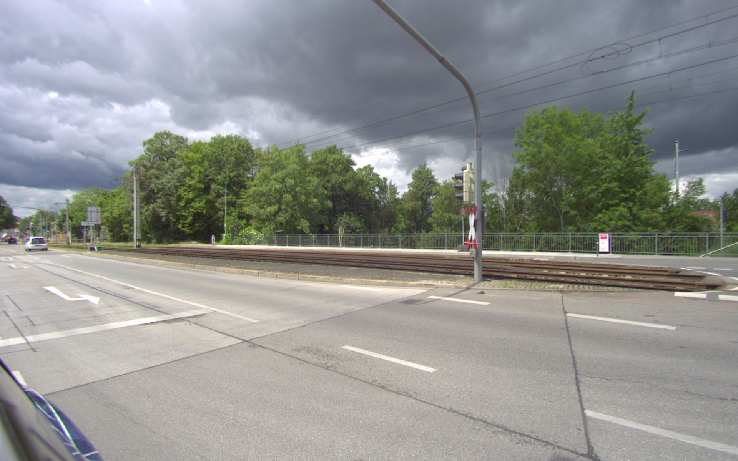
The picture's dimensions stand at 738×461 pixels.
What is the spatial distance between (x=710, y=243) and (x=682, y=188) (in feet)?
12.8

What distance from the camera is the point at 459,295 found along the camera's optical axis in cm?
911

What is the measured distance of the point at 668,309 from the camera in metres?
6.84

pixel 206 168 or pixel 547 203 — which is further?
pixel 206 168

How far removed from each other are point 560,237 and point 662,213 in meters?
5.54

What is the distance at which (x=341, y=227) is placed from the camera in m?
46.0

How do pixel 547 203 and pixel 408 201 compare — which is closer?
pixel 547 203

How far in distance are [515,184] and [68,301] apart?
95.3 ft

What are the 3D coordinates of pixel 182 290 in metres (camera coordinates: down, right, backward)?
(1.73, -5.27, -11.13)

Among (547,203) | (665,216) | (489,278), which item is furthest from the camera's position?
(547,203)

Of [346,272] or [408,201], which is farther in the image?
[408,201]

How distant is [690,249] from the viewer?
2210 centimetres

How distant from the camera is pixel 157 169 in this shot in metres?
60.9

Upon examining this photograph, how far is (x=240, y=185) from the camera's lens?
60.3 metres

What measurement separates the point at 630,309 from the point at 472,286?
3570 millimetres

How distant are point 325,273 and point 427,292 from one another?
15.3 feet

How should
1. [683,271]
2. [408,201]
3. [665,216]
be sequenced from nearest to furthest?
[683,271], [665,216], [408,201]

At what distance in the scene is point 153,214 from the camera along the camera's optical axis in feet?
189

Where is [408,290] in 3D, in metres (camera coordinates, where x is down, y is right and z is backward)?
(1.55, 1.19, -10.03)

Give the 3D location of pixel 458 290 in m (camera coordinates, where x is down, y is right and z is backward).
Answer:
(1.50, 2.40, -9.69)

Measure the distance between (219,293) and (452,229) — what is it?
864 inches

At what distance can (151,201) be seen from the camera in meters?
59.1

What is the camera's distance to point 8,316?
781 centimetres
